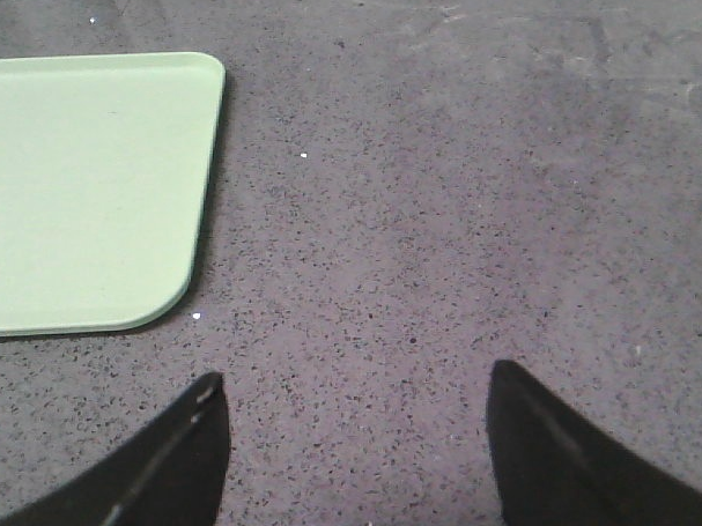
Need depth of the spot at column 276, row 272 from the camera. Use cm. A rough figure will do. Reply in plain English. Looks like 33 cm.
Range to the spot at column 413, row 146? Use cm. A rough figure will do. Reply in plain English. Maybe 40 cm.
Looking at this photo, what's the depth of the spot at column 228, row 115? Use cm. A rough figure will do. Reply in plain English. Estimated at 43 cm.
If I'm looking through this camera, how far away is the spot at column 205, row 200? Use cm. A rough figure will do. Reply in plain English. Approximately 37 cm.
